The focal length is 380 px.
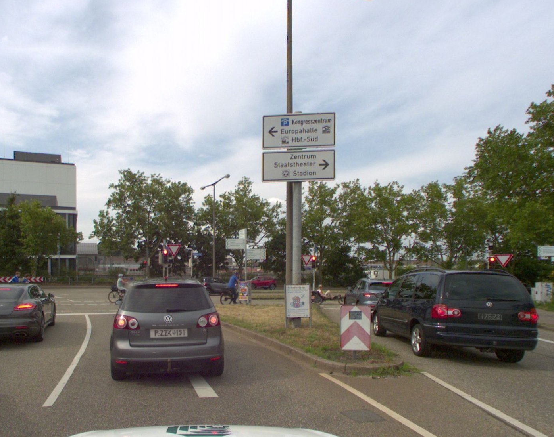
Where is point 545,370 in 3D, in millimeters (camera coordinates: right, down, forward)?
(4418, 2595, 7336)

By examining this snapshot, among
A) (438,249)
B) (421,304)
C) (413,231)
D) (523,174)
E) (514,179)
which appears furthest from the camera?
(438,249)

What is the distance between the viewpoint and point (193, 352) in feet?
16.9

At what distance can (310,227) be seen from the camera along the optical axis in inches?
2099

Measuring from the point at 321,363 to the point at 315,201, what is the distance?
50.0 meters

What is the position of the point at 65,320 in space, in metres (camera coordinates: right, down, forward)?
(-7.36, 3.43, 11.97)

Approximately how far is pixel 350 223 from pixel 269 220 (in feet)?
37.1

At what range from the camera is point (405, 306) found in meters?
8.78

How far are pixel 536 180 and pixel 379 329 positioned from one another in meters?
34.4

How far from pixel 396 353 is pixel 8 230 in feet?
138

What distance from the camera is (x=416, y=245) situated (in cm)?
6180

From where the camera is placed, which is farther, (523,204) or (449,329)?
(523,204)

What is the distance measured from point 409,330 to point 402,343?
44.7 inches

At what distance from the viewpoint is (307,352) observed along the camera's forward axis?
7.08m

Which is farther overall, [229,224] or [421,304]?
[229,224]

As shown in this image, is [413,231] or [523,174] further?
[413,231]

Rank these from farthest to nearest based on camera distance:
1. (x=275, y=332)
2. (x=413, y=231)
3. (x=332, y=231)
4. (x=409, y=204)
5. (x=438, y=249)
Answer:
(x=438, y=249) → (x=409, y=204) → (x=413, y=231) → (x=332, y=231) → (x=275, y=332)

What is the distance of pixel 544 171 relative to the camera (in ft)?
129

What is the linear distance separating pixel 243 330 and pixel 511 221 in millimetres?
37370

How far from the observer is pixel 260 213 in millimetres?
46378

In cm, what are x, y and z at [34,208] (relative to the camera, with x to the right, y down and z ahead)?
(-2419, -134, 3504)

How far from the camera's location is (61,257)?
54151mm

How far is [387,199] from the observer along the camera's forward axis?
195 ft
